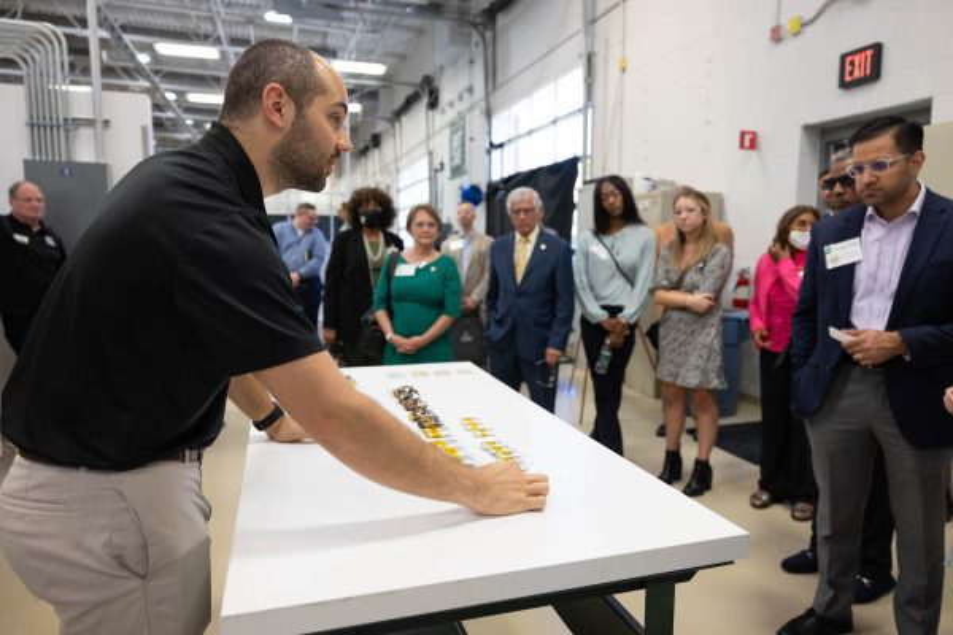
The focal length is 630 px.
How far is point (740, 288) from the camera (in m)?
4.164
